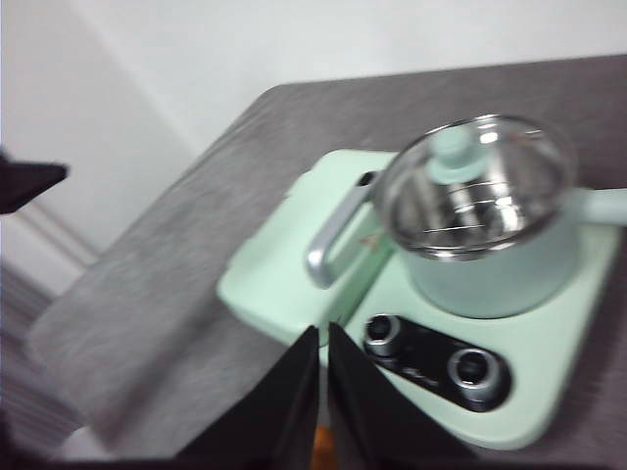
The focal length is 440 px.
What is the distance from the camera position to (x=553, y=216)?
1.006 ft

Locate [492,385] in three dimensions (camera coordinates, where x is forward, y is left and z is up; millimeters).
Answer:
(321, -124, -110)

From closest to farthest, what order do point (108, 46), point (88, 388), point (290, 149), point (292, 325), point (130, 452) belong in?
point (292, 325) → point (130, 452) → point (88, 388) → point (290, 149) → point (108, 46)

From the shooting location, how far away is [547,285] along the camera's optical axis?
345 mm

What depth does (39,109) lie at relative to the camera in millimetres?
1257

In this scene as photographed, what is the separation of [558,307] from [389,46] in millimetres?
626

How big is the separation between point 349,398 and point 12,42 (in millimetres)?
1481

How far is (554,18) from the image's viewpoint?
0.625 metres

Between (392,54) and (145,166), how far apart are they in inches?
39.58

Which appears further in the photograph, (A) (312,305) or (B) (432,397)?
(A) (312,305)

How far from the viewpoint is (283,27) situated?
93.3cm

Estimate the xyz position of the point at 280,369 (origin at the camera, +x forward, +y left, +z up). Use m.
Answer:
(0.095, 0.009, -0.029)

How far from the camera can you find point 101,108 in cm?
138.0

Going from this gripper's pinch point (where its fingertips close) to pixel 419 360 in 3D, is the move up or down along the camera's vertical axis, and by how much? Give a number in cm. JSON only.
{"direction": "down", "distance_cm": 7.6}

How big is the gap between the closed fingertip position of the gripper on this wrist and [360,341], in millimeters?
295

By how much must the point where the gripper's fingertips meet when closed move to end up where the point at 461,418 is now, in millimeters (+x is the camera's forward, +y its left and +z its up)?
(202, -102, -106)

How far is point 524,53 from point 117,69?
3.980 ft

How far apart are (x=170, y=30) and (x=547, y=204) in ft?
3.665

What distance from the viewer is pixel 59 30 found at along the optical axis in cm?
125.3

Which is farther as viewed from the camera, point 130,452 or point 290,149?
point 290,149

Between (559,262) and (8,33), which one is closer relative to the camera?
(559,262)

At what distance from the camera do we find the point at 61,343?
0.734m

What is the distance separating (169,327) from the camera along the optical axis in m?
0.636

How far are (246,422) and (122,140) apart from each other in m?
1.547

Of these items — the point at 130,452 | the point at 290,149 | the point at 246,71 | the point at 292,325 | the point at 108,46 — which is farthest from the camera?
the point at 108,46

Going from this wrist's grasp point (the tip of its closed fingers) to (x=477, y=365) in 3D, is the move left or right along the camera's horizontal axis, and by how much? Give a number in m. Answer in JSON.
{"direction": "right", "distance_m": 0.115}

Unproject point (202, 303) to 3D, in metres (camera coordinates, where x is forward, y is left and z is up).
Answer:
(0.642, 0.173, -0.101)
